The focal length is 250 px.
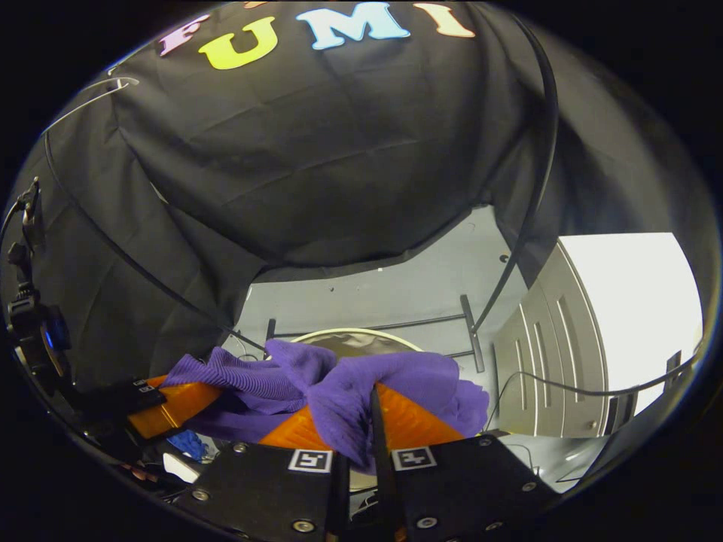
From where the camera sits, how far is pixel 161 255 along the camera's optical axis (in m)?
0.755

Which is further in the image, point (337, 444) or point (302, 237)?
point (302, 237)

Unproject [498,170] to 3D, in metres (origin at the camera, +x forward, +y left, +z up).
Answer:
(0.867, -0.614, 0.511)

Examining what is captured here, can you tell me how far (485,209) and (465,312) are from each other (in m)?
0.643

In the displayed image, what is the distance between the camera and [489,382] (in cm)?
63.3

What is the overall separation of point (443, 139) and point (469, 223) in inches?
18.67

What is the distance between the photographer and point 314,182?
0.825 meters

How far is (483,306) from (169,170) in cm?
138.1

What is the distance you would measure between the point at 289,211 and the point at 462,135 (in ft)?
2.498

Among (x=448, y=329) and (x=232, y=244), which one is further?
(x=232, y=244)

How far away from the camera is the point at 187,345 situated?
909 mm

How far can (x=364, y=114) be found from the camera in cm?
65.8

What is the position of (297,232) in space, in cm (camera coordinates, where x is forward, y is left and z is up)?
(97.2, 26.4, 18.1)

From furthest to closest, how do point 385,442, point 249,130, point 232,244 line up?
point 232,244 → point 249,130 → point 385,442

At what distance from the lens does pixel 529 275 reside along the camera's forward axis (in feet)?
2.635

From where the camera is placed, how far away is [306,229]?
38.00 inches

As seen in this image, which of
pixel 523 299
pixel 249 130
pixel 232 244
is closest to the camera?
pixel 523 299

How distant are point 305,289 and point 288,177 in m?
0.550

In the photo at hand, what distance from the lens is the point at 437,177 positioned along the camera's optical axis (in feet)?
2.828

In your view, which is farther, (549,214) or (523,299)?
(549,214)

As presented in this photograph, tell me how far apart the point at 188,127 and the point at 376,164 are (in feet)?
2.494

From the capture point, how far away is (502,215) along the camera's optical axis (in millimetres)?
988

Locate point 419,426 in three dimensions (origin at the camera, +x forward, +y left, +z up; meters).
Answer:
(0.084, -0.026, -0.078)
